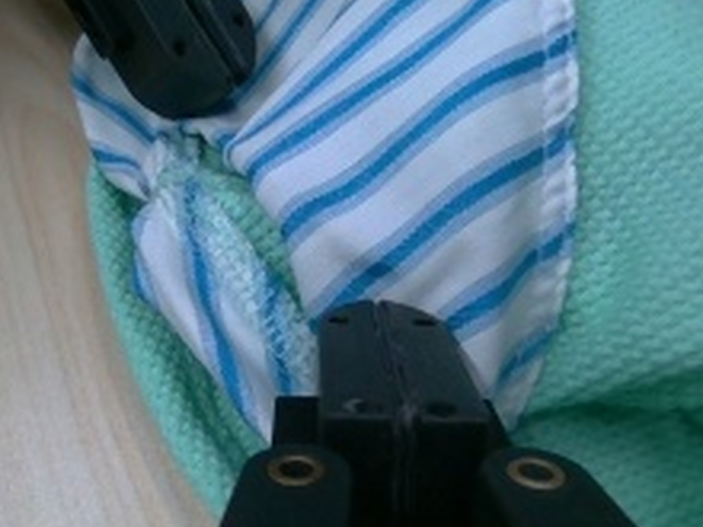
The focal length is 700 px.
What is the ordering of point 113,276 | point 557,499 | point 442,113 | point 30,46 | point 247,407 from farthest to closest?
point 30,46
point 113,276
point 442,113
point 247,407
point 557,499

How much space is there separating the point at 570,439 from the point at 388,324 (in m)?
0.03

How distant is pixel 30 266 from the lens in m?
0.16

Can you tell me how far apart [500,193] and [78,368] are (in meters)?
0.09

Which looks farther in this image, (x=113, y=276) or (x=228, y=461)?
(x=113, y=276)

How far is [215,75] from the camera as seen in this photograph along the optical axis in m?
0.14

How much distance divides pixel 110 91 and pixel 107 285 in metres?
0.04

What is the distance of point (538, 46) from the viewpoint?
0.12 meters

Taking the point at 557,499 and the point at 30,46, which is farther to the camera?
the point at 30,46

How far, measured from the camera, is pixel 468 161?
11.6cm

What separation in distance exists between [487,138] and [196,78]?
6.0cm

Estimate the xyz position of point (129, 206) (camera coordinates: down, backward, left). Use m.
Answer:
(-0.013, -0.152, 0.049)

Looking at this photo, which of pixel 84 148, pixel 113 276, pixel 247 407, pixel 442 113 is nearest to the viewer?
pixel 247 407

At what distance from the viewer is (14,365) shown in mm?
141

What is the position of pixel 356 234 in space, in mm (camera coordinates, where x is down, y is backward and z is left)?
(-4, -101, -1)

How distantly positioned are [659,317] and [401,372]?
0.157 ft

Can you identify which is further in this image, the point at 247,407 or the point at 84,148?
the point at 84,148

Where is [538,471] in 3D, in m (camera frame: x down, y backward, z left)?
(0.021, -0.070, -0.019)

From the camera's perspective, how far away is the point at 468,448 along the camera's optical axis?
7.2 centimetres

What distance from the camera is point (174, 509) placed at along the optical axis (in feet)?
0.40

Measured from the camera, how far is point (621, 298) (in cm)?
10.9

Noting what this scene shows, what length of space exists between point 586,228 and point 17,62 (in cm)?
16.8

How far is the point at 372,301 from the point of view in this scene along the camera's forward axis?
97mm
